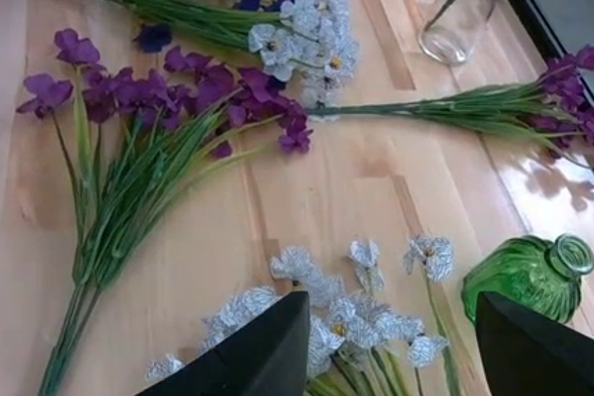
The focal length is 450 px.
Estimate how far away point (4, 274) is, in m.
0.238
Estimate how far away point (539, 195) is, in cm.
39.7
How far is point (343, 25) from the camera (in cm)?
35.5
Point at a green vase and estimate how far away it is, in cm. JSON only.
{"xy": [530, 277], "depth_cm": 27.4}
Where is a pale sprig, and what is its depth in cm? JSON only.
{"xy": [336, 325], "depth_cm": 23.2}
